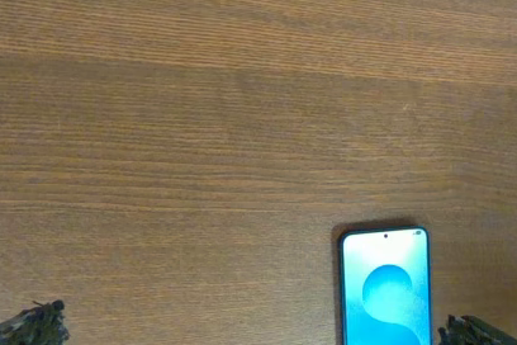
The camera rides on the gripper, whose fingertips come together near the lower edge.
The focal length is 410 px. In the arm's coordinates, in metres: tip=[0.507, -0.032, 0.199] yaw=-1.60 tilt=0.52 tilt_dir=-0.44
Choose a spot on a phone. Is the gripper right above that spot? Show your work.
Phone: pixel (383, 253)
Where the gripper would land: (196, 239)
Offset right in the picture ≈ 0.144 m
Offset up in the picture ≈ -0.011 m
Picture right, in the arm's axes = (cos(yaw), sin(yaw)) = (cos(-1.60), sin(-1.60)) = (-0.029, -1.000)
Picture up, in the arm's axes = (-sin(yaw), cos(yaw)) = (1.000, -0.029)
Move = offset right * picture right + offset up * picture up = 0.144 * (-0.029, -1.000) + (-0.011) * (1.000, -0.029) = (-0.015, -0.144) m
Goal = tip + move = (0.507, -0.032) + (-0.015, -0.144) = (0.492, -0.176) m
Distance to move = sqrt((-0.015)^2 + (-0.144)^2) = 0.145 m
Lined up (within 0.02 m)? 0.145 >= 0.02, so no
